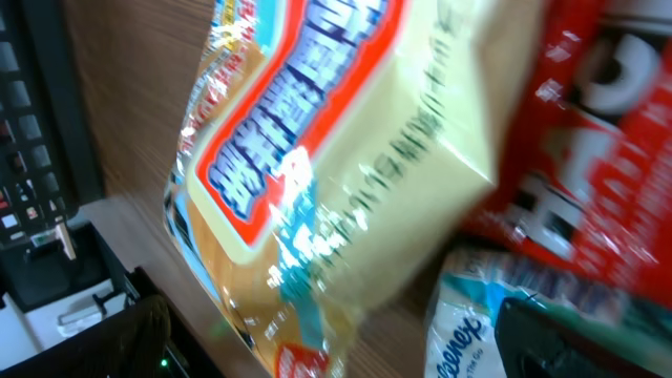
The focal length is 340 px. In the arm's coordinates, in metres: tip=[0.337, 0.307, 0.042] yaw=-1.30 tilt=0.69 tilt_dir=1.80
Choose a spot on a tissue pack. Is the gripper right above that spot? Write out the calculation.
Tissue pack: pixel (467, 331)
Spot straight below the gripper: (334, 310)
Error right in the image: about 0.029 m
Error up in the image: about -0.010 m
Image right, in the arm's axes = (cos(yaw), sin(yaw)) = (cos(-1.30), sin(-1.30)) = (0.267, -0.964)
Image up, in the arm's axes = (-sin(yaw), cos(yaw)) = (0.964, 0.267)
Move = error right * image right + error up * image up = 0.029 * (0.267, -0.964) + (-0.010) * (0.964, 0.267) = (-0.002, -0.031) m
Target = tip + move = (0.337, 0.307) + (-0.002, -0.031) = (0.335, 0.276) m
Length of the move = sqrt((-0.002)^2 + (-0.031)^2) = 0.031 m
Lined up (within 0.02 m)? 0.031 >= 0.02, so no
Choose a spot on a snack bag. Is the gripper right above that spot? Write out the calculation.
Snack bag: pixel (336, 138)
Spot straight below the gripper: (334, 310)
Error right in the image: about -0.008 m
Error up in the image: about 0.047 m
Image right, in the arm's axes = (cos(yaw), sin(yaw)) = (cos(-1.30), sin(-1.30)) = (0.267, -0.964)
Image up, in the arm's axes = (-sin(yaw), cos(yaw)) = (0.964, 0.267)
Move = error right * image right + error up * image up = -0.008 * (0.267, -0.964) + 0.047 * (0.964, 0.267) = (0.043, 0.020) m
Target = tip + move = (0.337, 0.307) + (0.043, 0.020) = (0.380, 0.327) m
Length of the move = sqrt(0.043^2 + 0.020^2) = 0.047 m
Lined up (within 0.02 m)? 0.047 >= 0.02, so no
